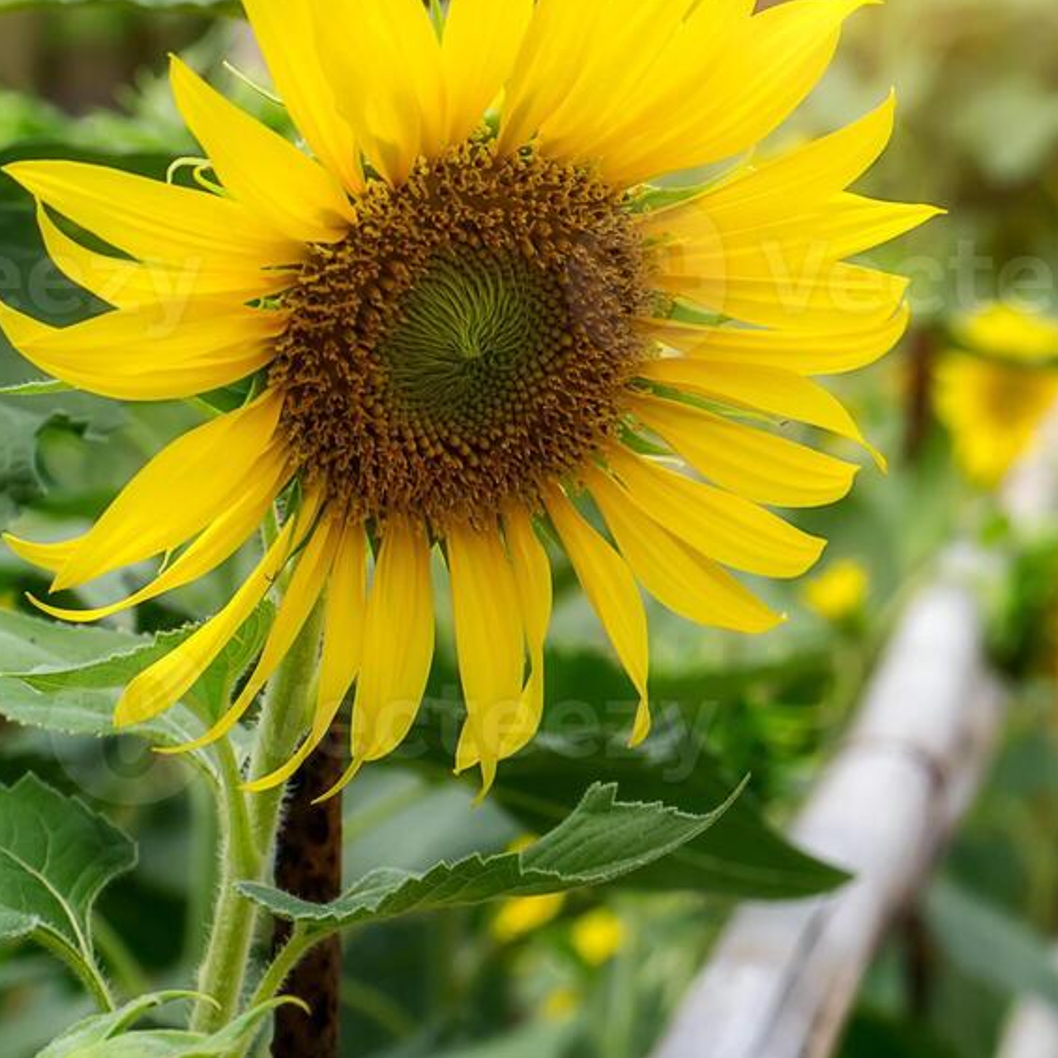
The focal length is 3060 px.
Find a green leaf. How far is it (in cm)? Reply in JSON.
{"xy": [512, 871], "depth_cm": 87.0}
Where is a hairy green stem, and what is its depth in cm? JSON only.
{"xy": [251, 830], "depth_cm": 93.8}
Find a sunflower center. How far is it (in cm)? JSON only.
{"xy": [463, 337], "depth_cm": 102.6}
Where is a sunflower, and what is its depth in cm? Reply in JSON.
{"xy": [474, 315], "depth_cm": 103.2}
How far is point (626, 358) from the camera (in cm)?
102.0
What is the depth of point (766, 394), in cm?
100.8
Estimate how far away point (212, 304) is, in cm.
94.5
